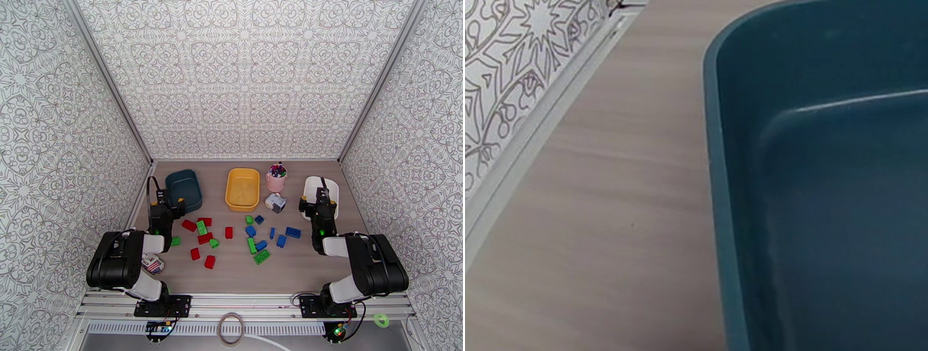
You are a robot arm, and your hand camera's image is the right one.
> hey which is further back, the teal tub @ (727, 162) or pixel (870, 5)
Pixel (870, 5).
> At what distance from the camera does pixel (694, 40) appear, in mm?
357 millimeters.
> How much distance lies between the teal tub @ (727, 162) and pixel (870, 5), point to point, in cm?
12.9 centimeters.
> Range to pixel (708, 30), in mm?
365 millimeters.
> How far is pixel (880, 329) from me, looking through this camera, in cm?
18.8 centimeters.
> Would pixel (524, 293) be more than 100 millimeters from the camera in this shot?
Yes.
